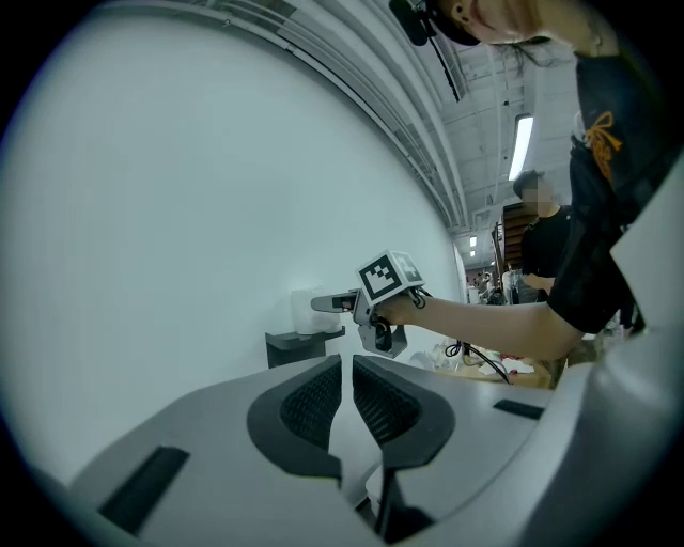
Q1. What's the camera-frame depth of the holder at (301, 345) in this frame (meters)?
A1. ~0.305 m

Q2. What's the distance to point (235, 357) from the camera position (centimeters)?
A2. ~27.4 cm

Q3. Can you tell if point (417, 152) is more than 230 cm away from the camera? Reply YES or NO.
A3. NO

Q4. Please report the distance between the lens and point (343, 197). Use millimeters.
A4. ~627 mm

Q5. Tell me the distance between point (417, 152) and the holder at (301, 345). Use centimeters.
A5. ~209.7 cm

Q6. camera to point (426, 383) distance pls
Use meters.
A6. ~0.063 m

